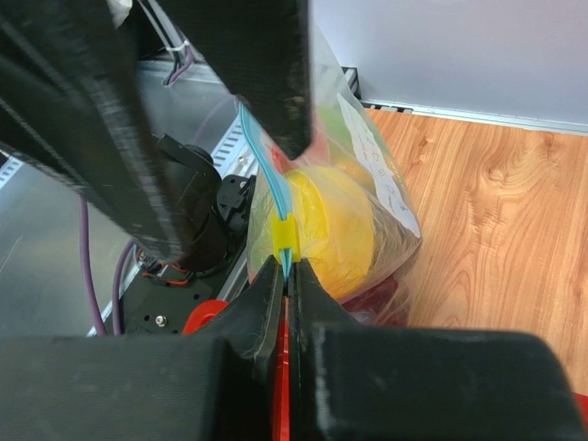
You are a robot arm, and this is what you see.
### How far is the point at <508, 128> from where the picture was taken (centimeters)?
42.1 centimeters

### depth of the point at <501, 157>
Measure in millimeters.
404 millimeters

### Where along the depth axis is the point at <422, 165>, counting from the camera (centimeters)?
42.5 centimeters

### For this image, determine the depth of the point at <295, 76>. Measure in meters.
0.112 meters

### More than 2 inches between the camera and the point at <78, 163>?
yes

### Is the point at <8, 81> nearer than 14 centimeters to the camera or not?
yes

